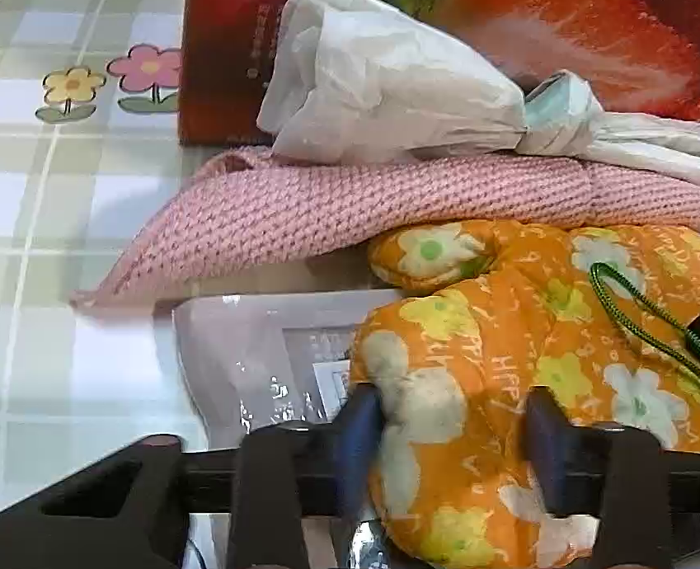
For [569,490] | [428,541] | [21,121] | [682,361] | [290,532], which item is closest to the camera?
[290,532]

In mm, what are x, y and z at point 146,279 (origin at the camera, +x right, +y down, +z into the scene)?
(-64, -1, 186)

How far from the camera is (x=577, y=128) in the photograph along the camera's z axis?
220 millimetres

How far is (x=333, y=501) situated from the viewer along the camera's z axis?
9.5cm

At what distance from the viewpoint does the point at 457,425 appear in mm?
137

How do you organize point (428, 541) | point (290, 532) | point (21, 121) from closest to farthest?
point (290, 532), point (428, 541), point (21, 121)

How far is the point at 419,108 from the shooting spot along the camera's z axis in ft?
0.624

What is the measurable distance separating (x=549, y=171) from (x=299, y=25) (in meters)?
0.108

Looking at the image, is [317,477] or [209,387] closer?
[317,477]

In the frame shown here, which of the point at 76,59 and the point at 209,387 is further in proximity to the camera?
the point at 76,59

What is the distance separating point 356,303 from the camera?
201mm

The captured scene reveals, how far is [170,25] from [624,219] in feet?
0.780

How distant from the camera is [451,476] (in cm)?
13.2

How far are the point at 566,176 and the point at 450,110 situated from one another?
6.2 cm

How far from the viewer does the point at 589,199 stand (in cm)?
22.9

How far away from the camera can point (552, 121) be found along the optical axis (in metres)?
0.216

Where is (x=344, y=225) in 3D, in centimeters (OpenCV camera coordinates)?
(-0.2, -1.9, 20.1)

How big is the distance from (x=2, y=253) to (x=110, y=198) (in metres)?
0.047

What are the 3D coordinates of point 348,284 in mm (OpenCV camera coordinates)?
(-1, 0, 213)

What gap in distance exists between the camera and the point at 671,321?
7.37 inches

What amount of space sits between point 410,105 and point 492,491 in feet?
0.390

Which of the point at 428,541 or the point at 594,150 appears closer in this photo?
the point at 428,541

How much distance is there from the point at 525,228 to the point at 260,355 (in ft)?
0.332
